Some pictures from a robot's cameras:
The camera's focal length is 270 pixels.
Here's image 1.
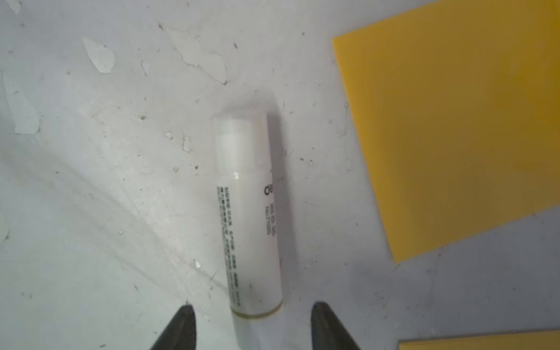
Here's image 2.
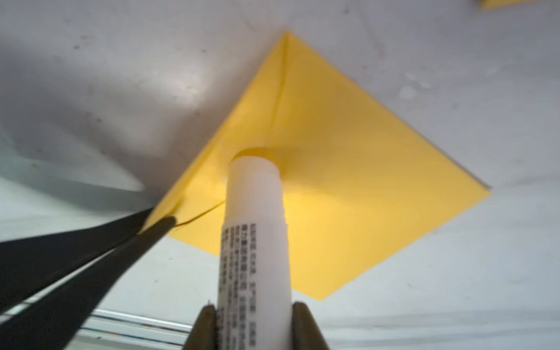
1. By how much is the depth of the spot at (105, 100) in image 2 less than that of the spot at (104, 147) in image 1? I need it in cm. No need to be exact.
3 centimetres
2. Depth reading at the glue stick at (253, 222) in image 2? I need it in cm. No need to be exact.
9 centimetres
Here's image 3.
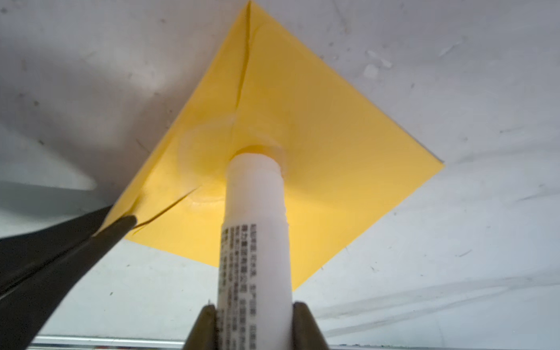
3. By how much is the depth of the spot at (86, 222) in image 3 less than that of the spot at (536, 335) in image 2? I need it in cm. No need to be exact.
13 centimetres
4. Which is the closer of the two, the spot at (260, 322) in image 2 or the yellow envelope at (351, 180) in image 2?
the spot at (260, 322) in image 2
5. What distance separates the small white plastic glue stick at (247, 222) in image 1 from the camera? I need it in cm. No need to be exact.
12 centimetres
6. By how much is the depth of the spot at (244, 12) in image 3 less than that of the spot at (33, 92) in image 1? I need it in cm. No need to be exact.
4 centimetres
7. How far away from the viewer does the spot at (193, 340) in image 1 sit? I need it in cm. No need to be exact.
9 centimetres
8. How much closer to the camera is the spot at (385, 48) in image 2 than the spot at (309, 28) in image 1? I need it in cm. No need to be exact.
4 centimetres
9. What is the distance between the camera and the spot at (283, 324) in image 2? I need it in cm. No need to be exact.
8 centimetres
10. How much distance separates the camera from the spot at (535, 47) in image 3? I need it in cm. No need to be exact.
10 centimetres
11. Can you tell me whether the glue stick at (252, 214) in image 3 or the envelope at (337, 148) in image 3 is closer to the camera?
the glue stick
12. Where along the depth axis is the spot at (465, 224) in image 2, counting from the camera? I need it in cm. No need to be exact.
14 centimetres
